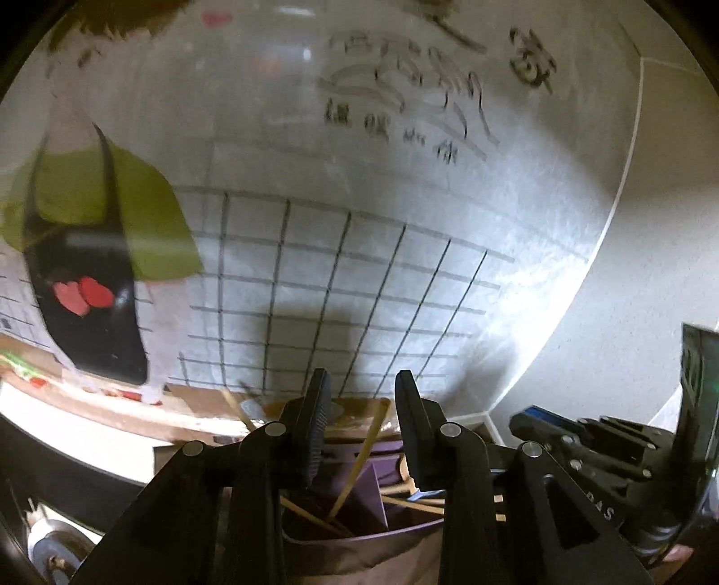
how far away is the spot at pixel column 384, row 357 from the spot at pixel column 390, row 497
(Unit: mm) That's roughly 155 mm.
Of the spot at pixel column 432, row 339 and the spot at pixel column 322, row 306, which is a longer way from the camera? The spot at pixel column 432, row 339 is the more distant one.
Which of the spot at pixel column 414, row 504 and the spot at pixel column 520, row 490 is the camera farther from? The spot at pixel column 414, row 504, I'd say.
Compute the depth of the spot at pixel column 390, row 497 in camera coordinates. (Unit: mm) Approximately 242 mm.
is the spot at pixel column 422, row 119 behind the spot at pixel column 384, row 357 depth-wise no
